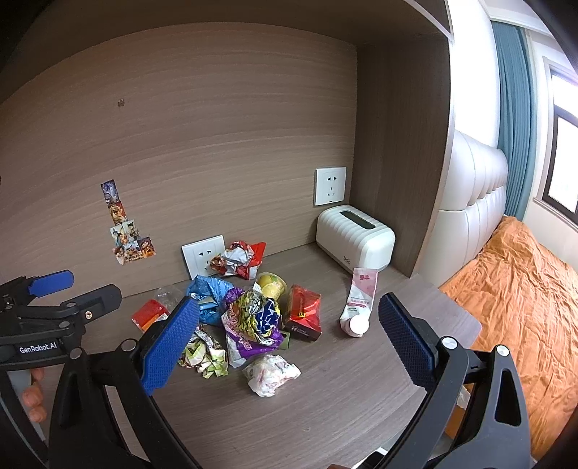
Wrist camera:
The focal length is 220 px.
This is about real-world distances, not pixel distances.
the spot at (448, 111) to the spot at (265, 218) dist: 417 mm
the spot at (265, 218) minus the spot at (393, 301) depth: 367 mm
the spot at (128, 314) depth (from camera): 341 mm
